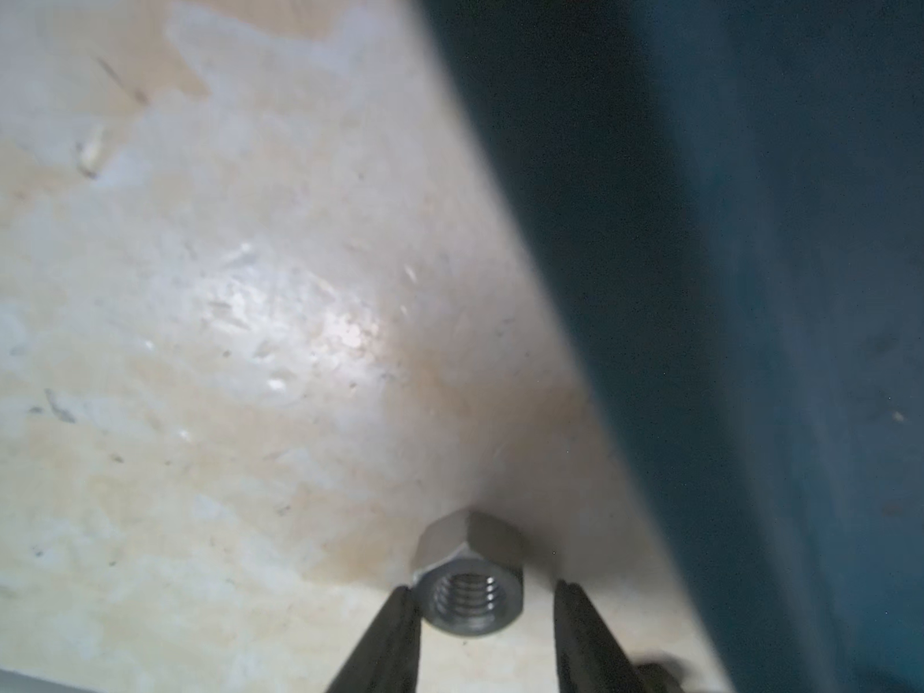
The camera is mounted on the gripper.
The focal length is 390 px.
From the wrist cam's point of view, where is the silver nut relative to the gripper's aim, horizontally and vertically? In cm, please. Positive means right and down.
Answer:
[-0.5, -1.7]
